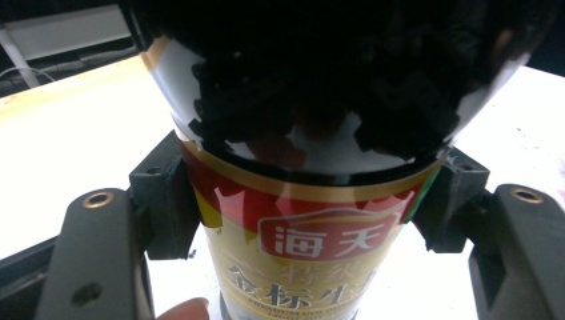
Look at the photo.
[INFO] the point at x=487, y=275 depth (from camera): 74 millimeters
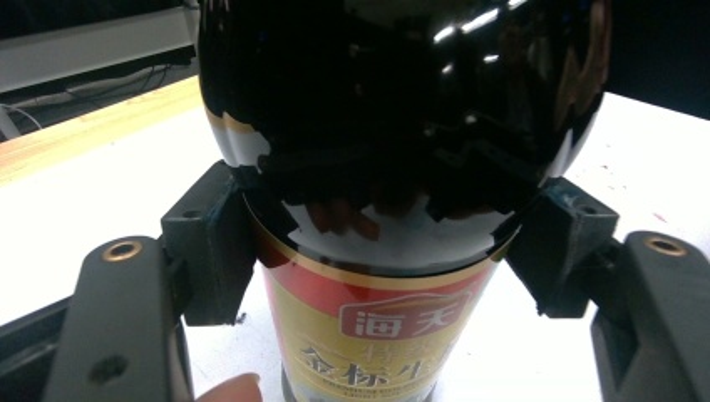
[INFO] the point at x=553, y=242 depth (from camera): 87 millimeters
